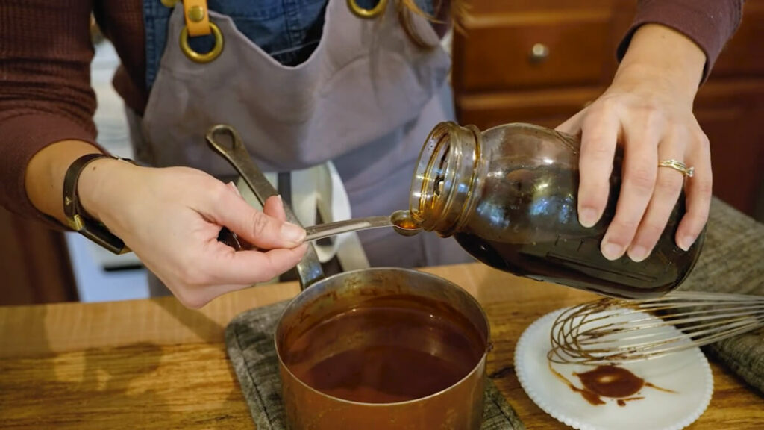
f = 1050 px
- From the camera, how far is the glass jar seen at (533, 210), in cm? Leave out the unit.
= 61.3
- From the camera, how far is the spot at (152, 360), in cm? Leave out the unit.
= 77.7
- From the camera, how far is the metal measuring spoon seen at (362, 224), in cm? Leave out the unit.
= 66.9
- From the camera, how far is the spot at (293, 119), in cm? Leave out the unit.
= 85.3
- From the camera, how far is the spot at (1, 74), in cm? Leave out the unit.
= 77.8
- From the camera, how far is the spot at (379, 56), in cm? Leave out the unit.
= 88.8
